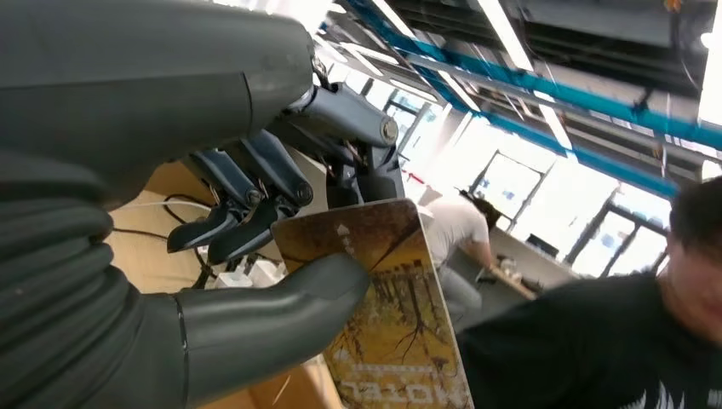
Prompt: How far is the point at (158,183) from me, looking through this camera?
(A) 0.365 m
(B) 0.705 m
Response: (B)

